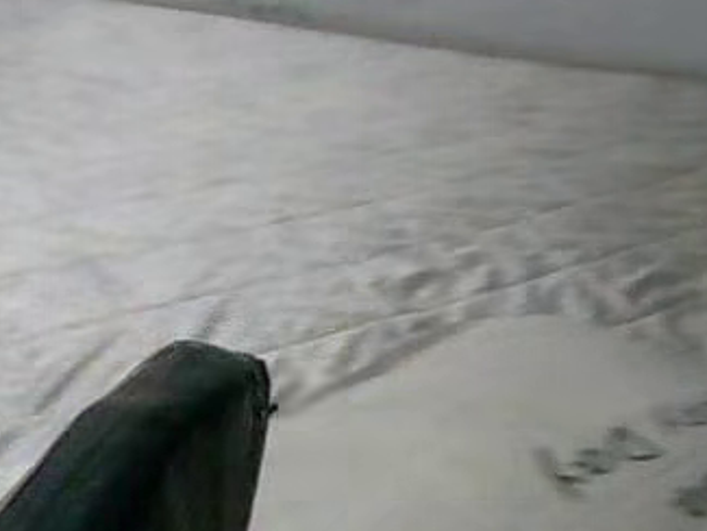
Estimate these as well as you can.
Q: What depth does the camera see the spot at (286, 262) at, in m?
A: 0.819
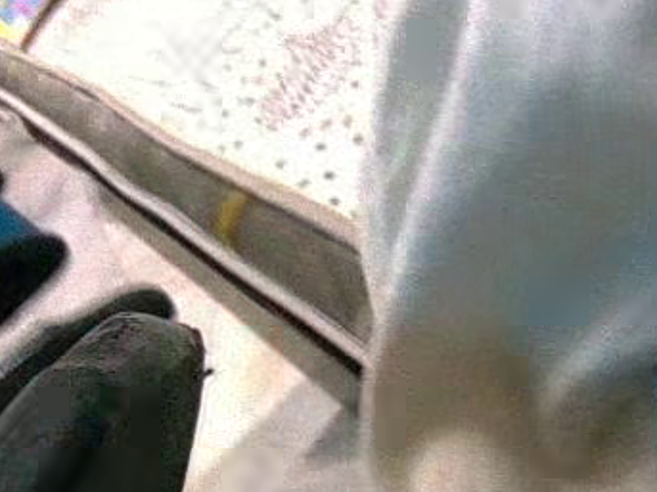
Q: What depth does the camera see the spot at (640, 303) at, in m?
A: 0.083
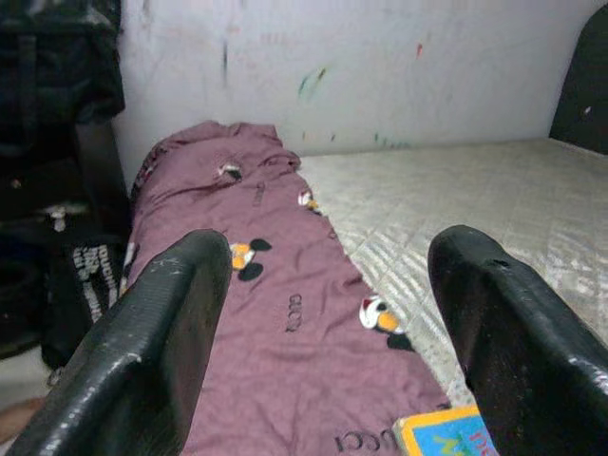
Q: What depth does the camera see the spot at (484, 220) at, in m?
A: 1.013
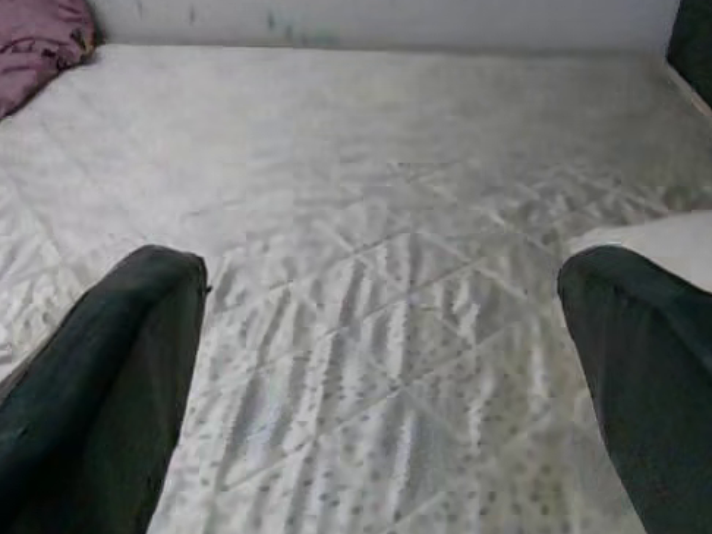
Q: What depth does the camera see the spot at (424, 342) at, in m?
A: 0.616
